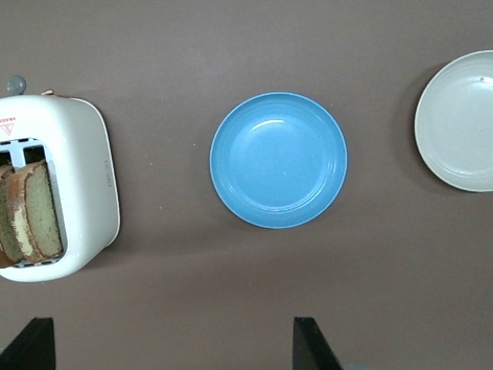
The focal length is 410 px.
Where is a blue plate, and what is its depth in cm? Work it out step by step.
Pixel: (277, 158)
Edge pixels: (210, 160), (346, 160)
Apparent span = 346 − 210 = 136 px
Physical span ≈ 19.8 cm
Depth = focal length × physical span ÷ apparent span = 410 × 19.8 ÷ 136 = 59.7 cm
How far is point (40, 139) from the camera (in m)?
0.462
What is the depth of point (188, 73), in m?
0.604
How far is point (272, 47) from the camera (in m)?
0.593
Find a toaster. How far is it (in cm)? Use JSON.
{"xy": [17, 131], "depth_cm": 46.2}
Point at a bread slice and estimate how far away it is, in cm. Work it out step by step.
Pixel: (33, 220)
Edge pixels: (24, 167), (41, 260)
Apparent span = √((41 − 24)² + (260 − 167)²) = 95 px
Physical span ≈ 10.2 cm
Depth = focal length × physical span ÷ apparent span = 410 × 10.2 ÷ 95 = 44.0 cm
